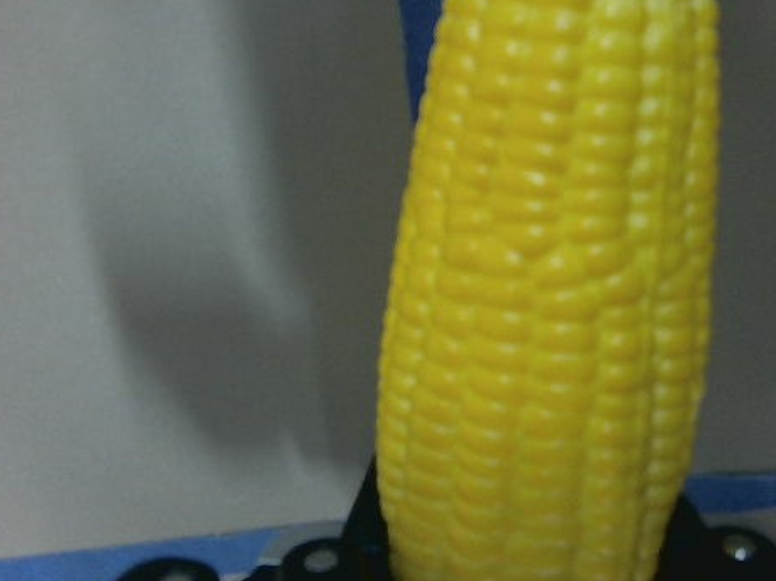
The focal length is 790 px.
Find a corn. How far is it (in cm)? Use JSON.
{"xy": [546, 337], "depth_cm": 9.6}
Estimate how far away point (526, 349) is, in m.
0.097
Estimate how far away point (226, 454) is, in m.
0.156
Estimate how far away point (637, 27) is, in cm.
9.0
